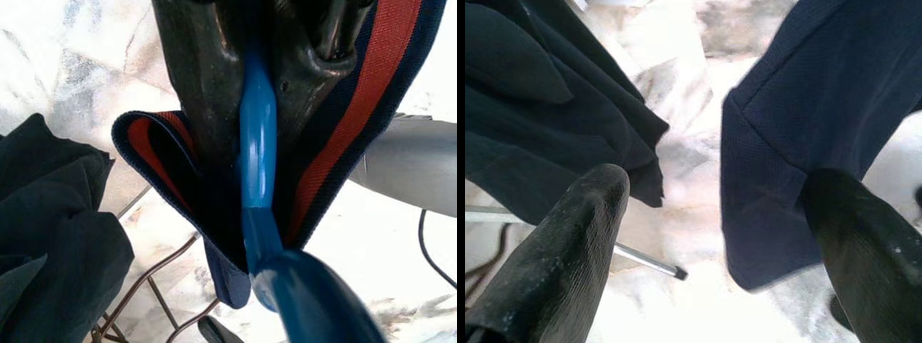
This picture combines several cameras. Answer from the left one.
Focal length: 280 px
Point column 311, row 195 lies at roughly 85 mm from the camera.
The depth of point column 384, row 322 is 1486 mm.
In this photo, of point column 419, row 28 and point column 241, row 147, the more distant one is point column 419, row 28.
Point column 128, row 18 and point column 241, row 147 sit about 805 mm from each other.
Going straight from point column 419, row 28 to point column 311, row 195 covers 68 mm.
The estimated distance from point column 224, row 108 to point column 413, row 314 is 1862 mm.
